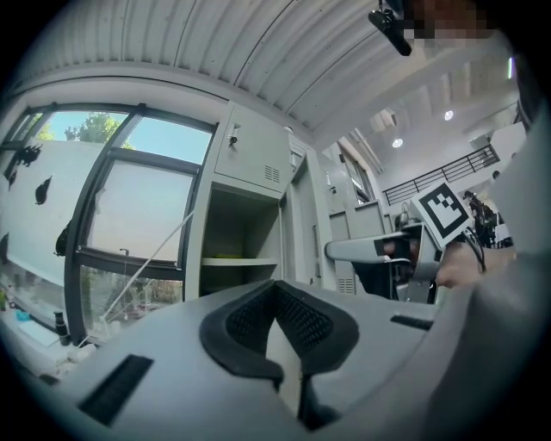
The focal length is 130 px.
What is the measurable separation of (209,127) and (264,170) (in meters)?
1.35

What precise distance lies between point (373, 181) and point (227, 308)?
22.413ft

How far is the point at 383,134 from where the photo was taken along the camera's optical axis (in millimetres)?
3682

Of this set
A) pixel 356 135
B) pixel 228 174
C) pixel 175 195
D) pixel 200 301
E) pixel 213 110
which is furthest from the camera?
pixel 356 135

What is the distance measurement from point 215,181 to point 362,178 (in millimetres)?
5795

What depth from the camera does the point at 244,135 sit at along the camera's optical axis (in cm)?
46.6

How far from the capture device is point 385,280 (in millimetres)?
139

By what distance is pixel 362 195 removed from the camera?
3655mm

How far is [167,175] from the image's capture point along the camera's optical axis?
2.922ft

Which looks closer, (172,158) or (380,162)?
(172,158)

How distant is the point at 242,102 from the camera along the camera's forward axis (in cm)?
116.8

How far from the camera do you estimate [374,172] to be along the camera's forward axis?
5.30 metres

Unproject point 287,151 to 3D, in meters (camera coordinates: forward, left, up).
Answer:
(0.599, -0.066, 0.325)

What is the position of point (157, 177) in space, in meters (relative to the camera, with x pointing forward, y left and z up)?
(0.838, 0.975, 0.333)

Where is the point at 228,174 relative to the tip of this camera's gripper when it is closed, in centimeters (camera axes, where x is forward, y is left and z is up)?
(27.0, 15.0, 18.6)

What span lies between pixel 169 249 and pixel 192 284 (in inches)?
29.75

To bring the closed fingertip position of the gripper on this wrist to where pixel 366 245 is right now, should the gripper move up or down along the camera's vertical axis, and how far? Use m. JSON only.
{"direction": "up", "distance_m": 0.020}

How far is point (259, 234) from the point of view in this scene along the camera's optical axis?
0.59 metres

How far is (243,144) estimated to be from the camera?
0.45 m

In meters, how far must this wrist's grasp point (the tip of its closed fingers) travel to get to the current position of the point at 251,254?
0.56

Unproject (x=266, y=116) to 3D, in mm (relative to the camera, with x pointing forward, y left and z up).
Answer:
(1369, 99, 1238)

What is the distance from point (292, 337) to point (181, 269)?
955mm

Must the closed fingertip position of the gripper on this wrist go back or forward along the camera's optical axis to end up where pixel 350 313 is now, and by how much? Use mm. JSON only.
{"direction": "back", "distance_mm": 56}

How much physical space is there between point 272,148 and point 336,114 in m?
1.61

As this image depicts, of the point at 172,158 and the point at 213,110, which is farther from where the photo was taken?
the point at 213,110

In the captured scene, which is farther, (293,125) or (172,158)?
(293,125)

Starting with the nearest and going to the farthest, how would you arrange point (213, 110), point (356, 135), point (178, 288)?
point (178, 288) → point (213, 110) → point (356, 135)
